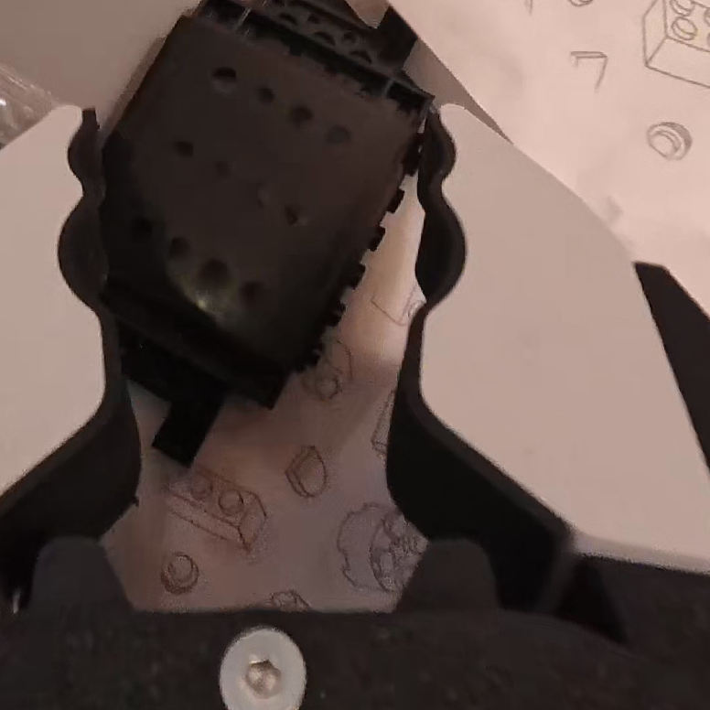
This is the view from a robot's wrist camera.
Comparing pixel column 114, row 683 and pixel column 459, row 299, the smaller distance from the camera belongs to pixel column 114, row 683.
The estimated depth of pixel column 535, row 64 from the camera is 5.1 inches.
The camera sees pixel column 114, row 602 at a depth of 2.5 inches.
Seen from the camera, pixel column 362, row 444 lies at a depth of 5.9 inches.
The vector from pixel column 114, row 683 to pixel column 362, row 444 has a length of 3.8 inches.
